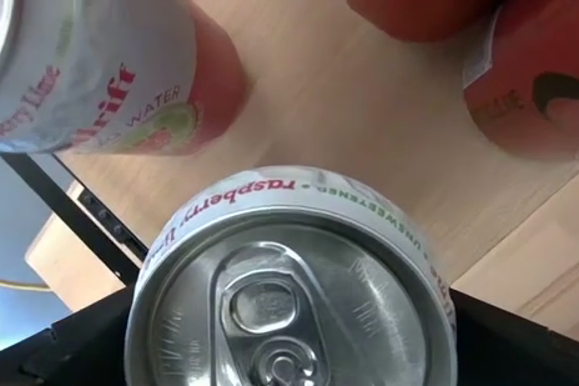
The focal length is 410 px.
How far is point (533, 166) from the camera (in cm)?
15.8
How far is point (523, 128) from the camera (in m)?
0.122
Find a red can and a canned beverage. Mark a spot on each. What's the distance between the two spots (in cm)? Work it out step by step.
Red can: at (557, 70), depth: about 8.4 cm
Canned beverage: at (291, 349), depth: about 7.7 cm
Difference across the image: about 8.0 cm
Depth difference = 8.4 - 7.7 = 0.7 cm
Straight-line distance = sqrt(difference across the image^2 + depth difference^2) = sqrt(8.0^2 + 0.7^2) = 8.0 cm
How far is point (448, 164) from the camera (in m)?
0.167
